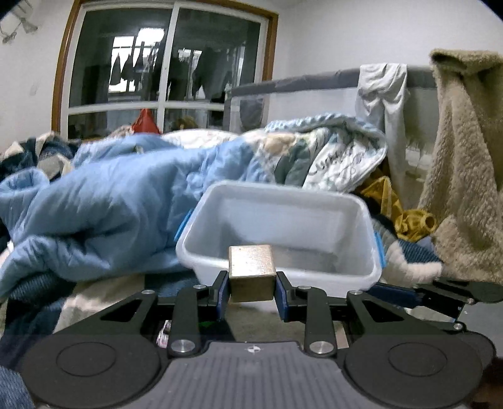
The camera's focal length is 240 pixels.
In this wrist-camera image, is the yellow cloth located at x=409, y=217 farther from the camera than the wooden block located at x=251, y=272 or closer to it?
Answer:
Farther.
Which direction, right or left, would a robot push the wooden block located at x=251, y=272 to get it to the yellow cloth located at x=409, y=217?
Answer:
Right.
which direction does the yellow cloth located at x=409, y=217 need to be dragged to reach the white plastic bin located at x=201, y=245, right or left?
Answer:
Left.
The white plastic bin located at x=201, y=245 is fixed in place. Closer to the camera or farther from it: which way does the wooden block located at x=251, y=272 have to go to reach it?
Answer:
Farther.
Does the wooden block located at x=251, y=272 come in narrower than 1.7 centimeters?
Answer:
No.
